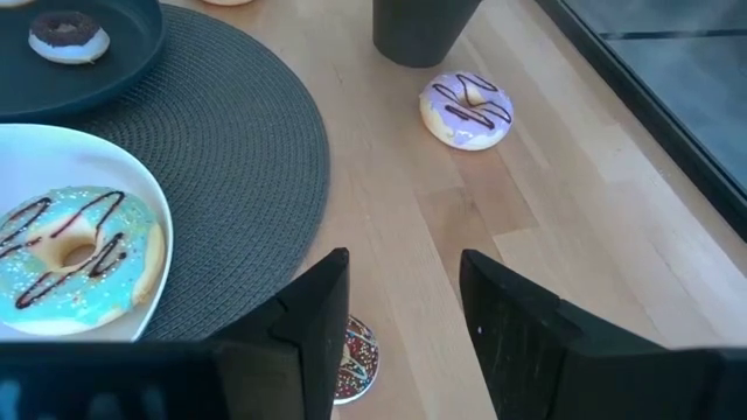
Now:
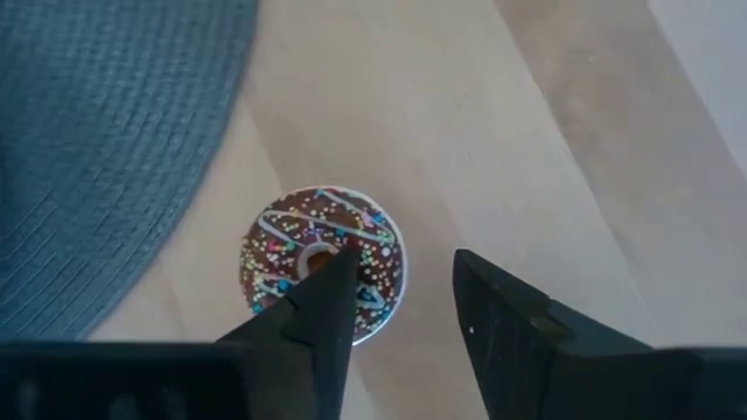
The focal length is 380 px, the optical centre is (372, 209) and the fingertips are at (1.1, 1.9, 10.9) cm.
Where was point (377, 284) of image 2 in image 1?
[365, 366]
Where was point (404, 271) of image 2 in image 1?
[382, 364]
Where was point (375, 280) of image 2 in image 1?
[365, 363]
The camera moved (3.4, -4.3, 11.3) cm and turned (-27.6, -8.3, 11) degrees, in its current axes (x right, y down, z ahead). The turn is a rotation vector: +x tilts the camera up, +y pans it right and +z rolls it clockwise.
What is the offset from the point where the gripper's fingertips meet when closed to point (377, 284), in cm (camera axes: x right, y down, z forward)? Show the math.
In image 1: (365, 366)
Lens distortion: small
Without the rotation = (365, 366) rotated by (27.6, 8.3, -11) degrees = (431, 169)
Disparity in y = 169 - 284 = -115 px
Pixels from centre = 169 - 209 = -40 px
Depth = (focal length * move down - pixels from centre * move ahead) / disparity = (380 * (-4.3) - (-40) * 11.3) / (-115) = (-1634 - (-452)) / (-115) = -1182 / (-115) = 10.3 cm
Right of the camera = (x - centre x) * depth / focal length = (377 - 372) * 10.3 / 380 = 0.1 cm
Down from the camera = (y - centre y) * depth / focal length = (284 - 209) * 10.3 / 380 = 2.0 cm
Offset = (right, down, depth) - fingertips = (0.1, 2.0, 10.3) - (1.1, 1.9, 10.9) = (-1.0, 0.1, -0.6) cm
Between the fingers? yes
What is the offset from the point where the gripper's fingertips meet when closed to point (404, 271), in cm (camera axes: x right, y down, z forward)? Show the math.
In image 1: (382, 364)
Lens distortion: small
Without the rotation = (382, 364) rotated by (27.6, 8.3, -11) degrees = (447, 165)
Disparity in y = 165 - 271 = -106 px
Pixels from centre = 165 - 209 = -44 px
Depth = (focal length * move down - pixels from centre * move ahead) / disparity = (380 * (-4.3) - (-44) * 11.3) / (-106) = (-1634 - (-497.2)) / (-106) = -1136.8 / (-106) = 10.7 cm
Right of the camera = (x - centre x) * depth / focal length = (404 - 372) * 10.7 / 380 = 0.9 cm
Down from the camera = (y - centre y) * depth / focal length = (271 - 209) * 10.7 / 380 = 1.7 cm
Offset = (right, down, depth) - fingertips = (0.9, 1.7, 10.7) - (1.1, 1.9, 10.9) = (-0.2, -0.2, -0.2) cm
Between the fingers? yes
